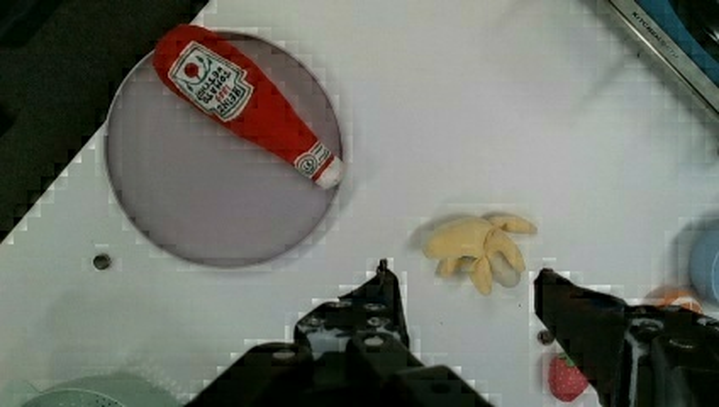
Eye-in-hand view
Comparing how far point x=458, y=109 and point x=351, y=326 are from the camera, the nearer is point x=351, y=326.
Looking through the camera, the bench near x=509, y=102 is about 56 cm away.
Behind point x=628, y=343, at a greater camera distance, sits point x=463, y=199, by 43 cm.
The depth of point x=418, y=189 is 55 cm.
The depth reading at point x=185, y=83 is 48 cm.
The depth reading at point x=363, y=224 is 55 cm.
